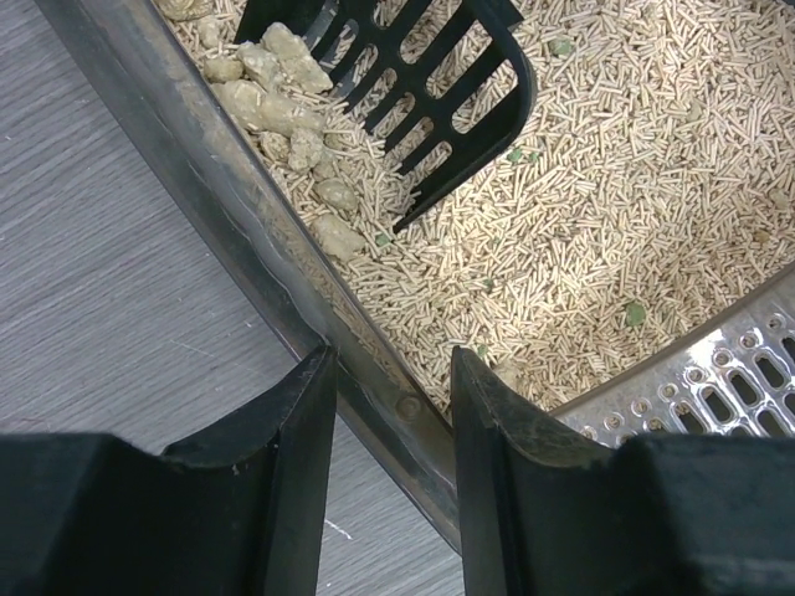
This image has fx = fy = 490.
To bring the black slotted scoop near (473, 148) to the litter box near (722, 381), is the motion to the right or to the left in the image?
Right
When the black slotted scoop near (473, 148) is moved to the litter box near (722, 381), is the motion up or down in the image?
Down
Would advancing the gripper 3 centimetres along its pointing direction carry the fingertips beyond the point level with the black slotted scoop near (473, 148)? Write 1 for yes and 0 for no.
0
